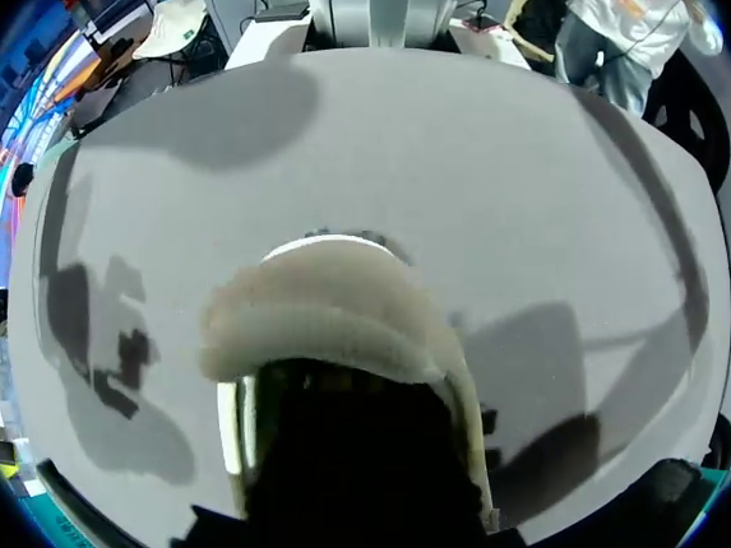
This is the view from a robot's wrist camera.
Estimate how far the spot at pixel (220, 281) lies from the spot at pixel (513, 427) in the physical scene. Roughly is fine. Roughly 22 centimetres.
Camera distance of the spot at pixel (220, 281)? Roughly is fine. Roughly 16 centimetres.
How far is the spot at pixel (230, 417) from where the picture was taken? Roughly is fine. Roughly 7 centimetres.
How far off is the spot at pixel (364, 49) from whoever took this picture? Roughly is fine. Roughly 20 centimetres.
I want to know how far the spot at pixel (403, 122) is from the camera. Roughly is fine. Roughly 18 centimetres.
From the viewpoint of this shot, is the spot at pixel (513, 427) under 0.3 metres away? Yes.
